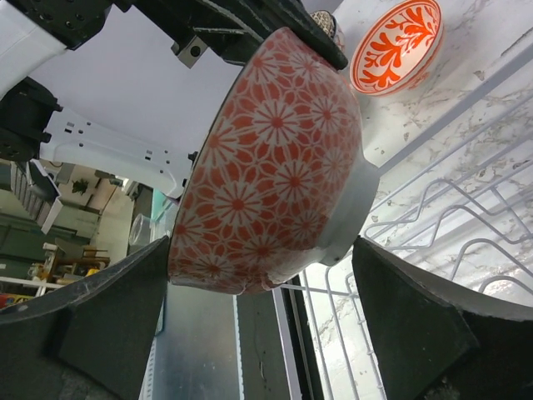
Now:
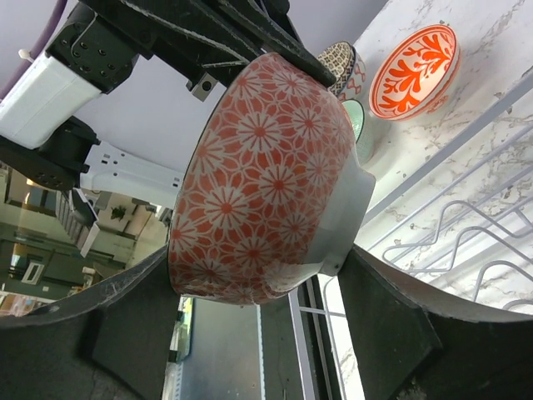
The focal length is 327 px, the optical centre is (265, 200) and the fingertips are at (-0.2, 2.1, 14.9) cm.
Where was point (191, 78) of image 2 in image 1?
[178, 41]
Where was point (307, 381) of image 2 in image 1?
[289, 353]
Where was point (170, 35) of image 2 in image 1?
out of view
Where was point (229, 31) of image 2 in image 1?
out of view
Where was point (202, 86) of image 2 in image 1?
[191, 51]
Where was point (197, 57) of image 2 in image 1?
[189, 18]
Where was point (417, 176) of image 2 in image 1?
[400, 156]
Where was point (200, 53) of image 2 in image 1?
[192, 14]
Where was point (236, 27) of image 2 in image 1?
out of view
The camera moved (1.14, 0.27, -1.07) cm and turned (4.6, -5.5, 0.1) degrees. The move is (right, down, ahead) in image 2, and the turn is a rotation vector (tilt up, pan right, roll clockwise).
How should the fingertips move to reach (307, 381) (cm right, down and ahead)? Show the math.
Match in image 1: (289, 353)
Lens distortion: small
With the camera's turn undone = (289, 353) rotated by (-4.6, 5.5, -0.1) degrees = (323, 388)
Shift in x = 323 − 307 = 16 px
Pixels from centre = 323 − 265 = 58 px
Depth = (focal length × move right − pixels from centre × move ahead) / shift = (327 × 1.14 − 58 × (-1.07)) / 16 = (372.78 − (-62.06)) / 16 = 434.84 / 16 = 27.2 cm
Right of the camera ≈ 3.6 cm
Down from the camera ≈ 15.2 cm
From the fingertips = (right, down, depth) − fingertips = (3.6, 15.2, 27.2) − (-0.2, 2.1, 14.9) = (3.8, 13.1, 12.3) cm
Would closing now pinch that exact spot? no
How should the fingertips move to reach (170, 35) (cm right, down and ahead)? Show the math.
Match in image 1: out of view, so can't triangulate
Depth by eye ≈ 16.7 cm
Right of the camera = (x − centre x) × depth / focal length = (170 − 265) × 16.7 / 327 = -4.9 cm
Down from the camera = (y − centre y) × depth / focal length = (35 − 200) × 16.7 / 327 = -8.4 cm
From the fingertips = (right, down, depth) − fingertips = (-4.9, -8.4, 16.7) − (-0.2, 2.1, 14.9) = (-4.7, -10.5, 1.8) cm
Would closing now pinch that exact spot? no
